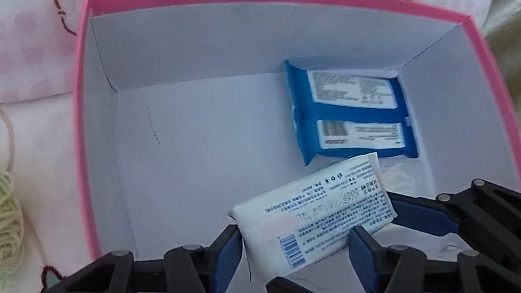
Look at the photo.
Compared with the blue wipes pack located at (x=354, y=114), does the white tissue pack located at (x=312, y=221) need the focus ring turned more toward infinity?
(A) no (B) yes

(A)

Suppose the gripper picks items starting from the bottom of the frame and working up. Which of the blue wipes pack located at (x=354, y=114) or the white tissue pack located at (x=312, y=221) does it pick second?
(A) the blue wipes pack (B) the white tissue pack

(A)

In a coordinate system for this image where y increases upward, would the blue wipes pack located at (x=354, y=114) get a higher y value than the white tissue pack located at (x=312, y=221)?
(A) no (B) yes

(B)

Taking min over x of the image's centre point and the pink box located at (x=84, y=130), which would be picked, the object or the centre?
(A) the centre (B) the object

(B)

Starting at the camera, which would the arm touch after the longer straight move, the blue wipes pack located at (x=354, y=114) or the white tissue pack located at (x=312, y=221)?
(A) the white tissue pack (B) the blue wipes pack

(B)

